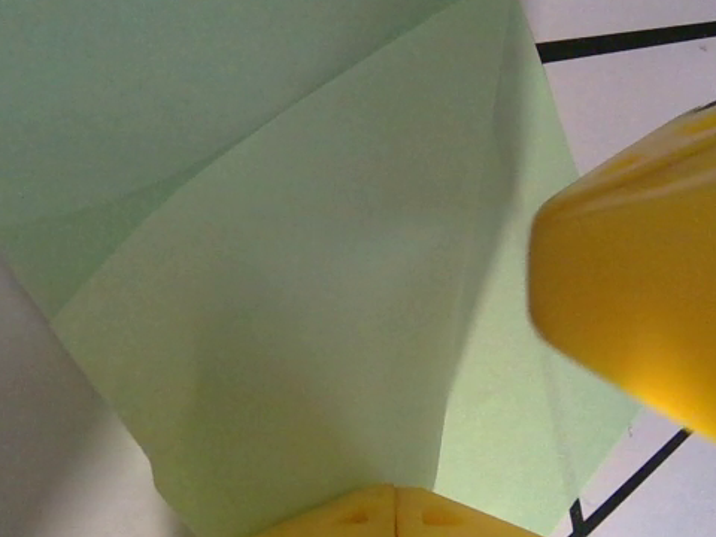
Query: Check whether the distance from the camera to the spot at (118, 148) is below 200 millimeters. (Y/N)
Result: Y
Query: If I'm looking through this camera, how far away is the spot at (455, 475)? (Unit: mm)
Result: 103 millimeters
Query: What distance separates the spot at (360, 24) from the camera? (Unit: mm)
Result: 92 millimeters
Query: Tell me by how much the spot at (440, 421) is farther from the camera than the spot at (15, 66). (Unit: mm)
Result: 35 millimeters
Query: camera to the spot at (537, 469) distance pls
(Unit: mm)
Result: 116 millimeters
Query: What's the range from the camera to the spot at (601, 8)? (Unit: mm)
Result: 129 millimeters
